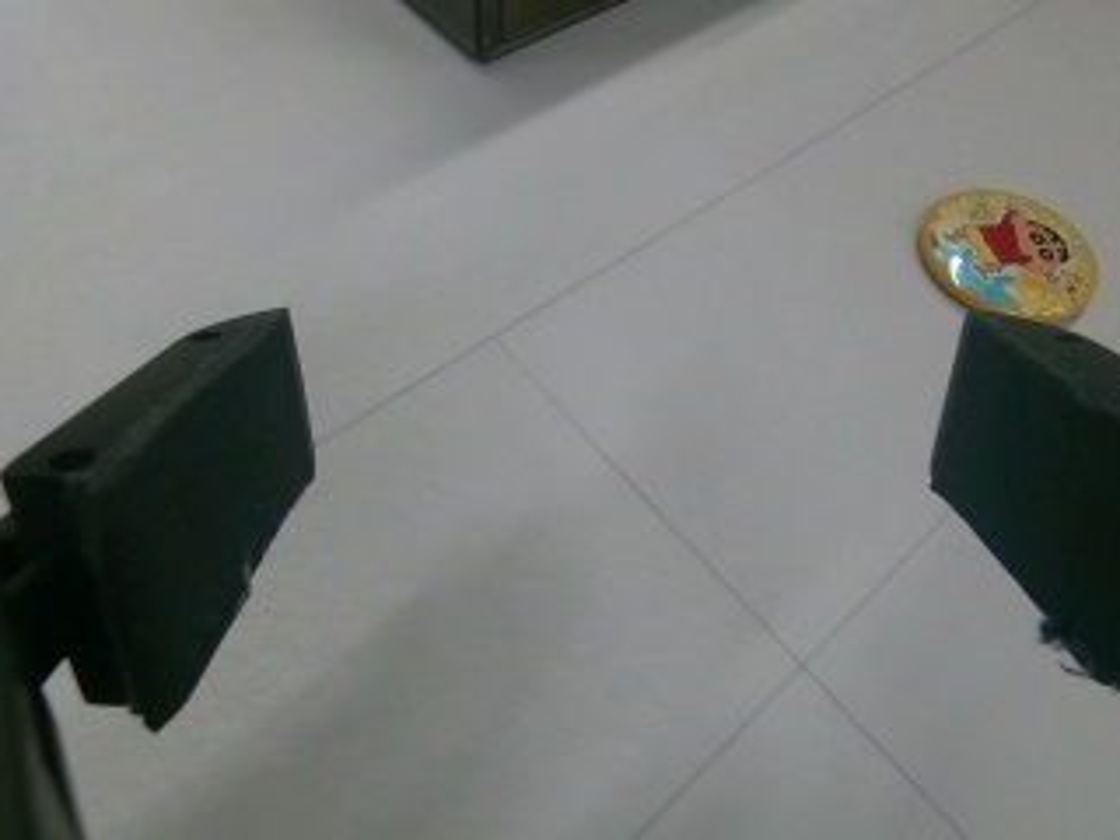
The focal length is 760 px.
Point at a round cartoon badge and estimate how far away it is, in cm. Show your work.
Position in the image: (1006, 253)
Edge pixels: (920, 237), (1096, 270)
Size in the image = √((1096 - 920)² + (270 - 237)²) = 179 px
Physical size ≈ 4.3 cm
Distance from the camera = focal length · physical size / size in the image = 760 · 4.3 / 179 = 18.3 cm
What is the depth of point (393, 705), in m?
0.130
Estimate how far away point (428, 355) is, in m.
0.166
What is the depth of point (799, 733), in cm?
13.4
